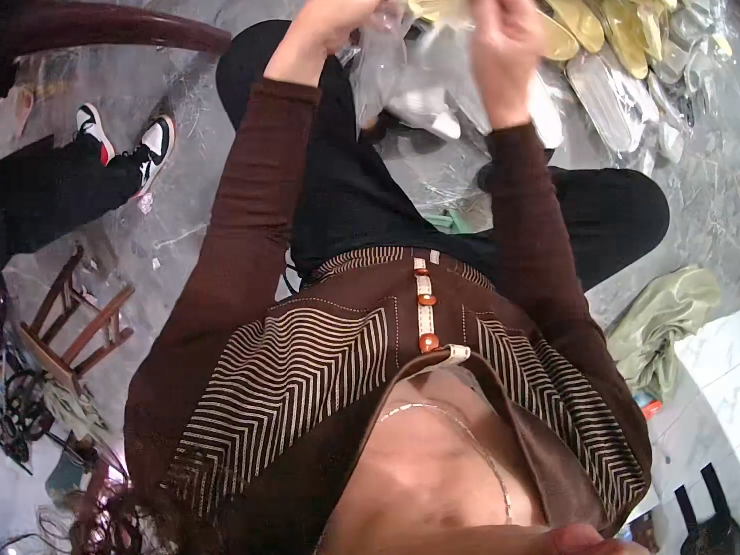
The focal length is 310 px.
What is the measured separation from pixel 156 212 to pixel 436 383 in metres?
1.010

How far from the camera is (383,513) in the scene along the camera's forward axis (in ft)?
0.381

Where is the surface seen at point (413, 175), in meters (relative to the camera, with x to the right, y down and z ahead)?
(0.109, -0.265, 0.763)

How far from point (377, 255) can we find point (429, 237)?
0.262 ft

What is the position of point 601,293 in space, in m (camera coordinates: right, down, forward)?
(0.866, 0.052, 0.919)

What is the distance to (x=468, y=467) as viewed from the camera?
0.449 ft

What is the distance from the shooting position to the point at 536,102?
0.562 meters

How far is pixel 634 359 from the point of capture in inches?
40.81

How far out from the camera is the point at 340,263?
395 millimetres

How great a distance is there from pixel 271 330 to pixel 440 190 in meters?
0.684

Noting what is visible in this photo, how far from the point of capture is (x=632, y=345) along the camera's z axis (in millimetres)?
981

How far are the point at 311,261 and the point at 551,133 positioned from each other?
0.652m

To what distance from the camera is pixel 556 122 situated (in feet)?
1.936

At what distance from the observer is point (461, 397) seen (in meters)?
0.194

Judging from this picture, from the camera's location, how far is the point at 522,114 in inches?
8.81

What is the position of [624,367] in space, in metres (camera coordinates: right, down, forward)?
(1.215, 0.425, 1.058)
